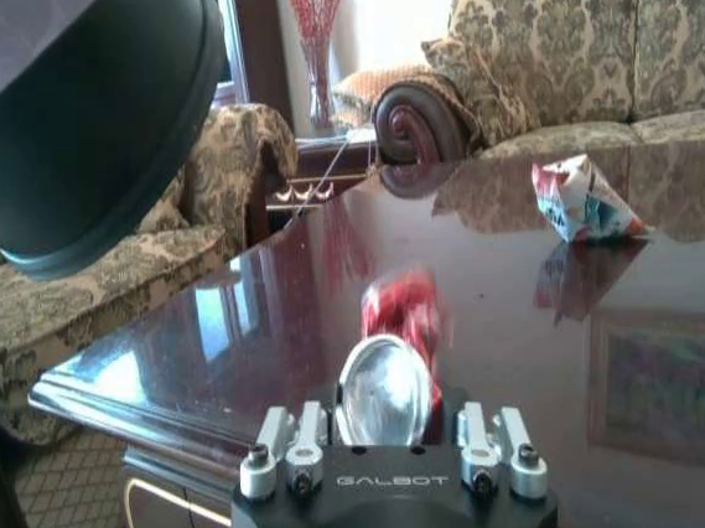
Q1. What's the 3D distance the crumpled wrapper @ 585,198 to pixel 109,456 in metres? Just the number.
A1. 0.91

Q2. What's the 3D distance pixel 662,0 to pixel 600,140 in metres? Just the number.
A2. 0.69

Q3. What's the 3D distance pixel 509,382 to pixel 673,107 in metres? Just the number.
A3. 1.72

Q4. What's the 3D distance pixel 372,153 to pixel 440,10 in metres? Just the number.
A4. 0.96

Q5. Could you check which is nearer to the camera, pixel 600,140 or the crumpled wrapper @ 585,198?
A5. crumpled wrapper @ 585,198

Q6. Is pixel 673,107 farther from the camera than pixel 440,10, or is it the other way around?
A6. pixel 440,10

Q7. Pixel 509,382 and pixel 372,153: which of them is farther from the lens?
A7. pixel 372,153

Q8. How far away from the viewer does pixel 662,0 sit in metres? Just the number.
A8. 1.48

